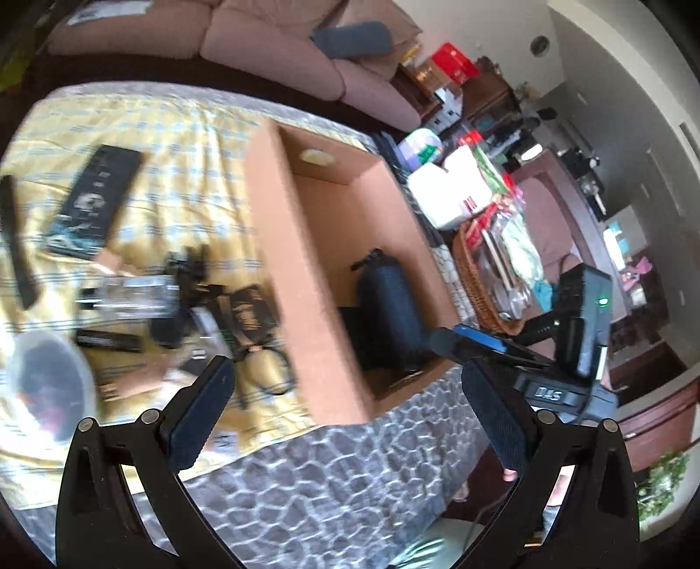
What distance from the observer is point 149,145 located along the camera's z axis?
26.0cm

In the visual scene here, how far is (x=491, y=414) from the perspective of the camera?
0.248ft

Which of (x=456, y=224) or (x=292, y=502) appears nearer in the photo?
(x=292, y=502)

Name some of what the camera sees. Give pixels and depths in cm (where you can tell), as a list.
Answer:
- white box [450, 192]: 65.1 cm
- dark blue pouch [385, 302]: 35.5 cm
- open cardboard box [280, 245]: 29.1 cm
- black flat box [94, 201]
- clear round container [48, 385]
- yellow checked cloth [183, 144]: 29.8 cm

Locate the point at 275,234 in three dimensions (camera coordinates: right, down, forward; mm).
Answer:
(-82, -54, 296)

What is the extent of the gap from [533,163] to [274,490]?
2.39 m

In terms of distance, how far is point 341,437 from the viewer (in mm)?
282

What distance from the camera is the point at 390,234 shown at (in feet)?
1.48

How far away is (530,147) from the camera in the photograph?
8.492 feet

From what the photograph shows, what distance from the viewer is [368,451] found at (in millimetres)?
294

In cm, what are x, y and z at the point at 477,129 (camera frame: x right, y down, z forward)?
(133.0, -157.2, 222.1)

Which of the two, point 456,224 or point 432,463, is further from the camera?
point 456,224

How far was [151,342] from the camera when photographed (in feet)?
0.65

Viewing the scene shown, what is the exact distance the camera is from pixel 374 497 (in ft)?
0.87

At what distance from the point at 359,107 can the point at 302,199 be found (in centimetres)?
97.8

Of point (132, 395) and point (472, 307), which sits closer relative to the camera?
point (132, 395)

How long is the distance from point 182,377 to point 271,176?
0.24m

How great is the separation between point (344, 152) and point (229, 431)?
422mm
